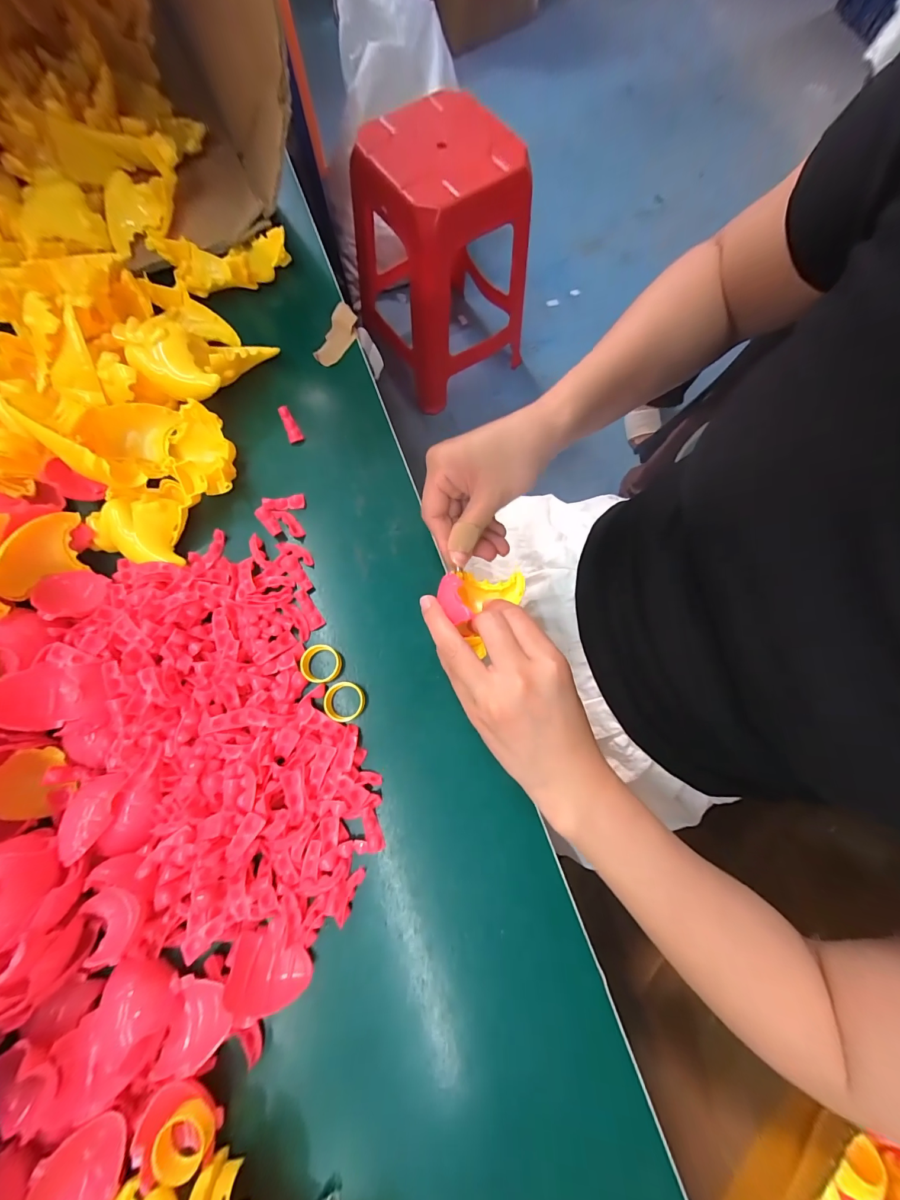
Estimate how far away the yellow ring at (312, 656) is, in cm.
25.7
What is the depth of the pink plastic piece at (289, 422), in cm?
30.6
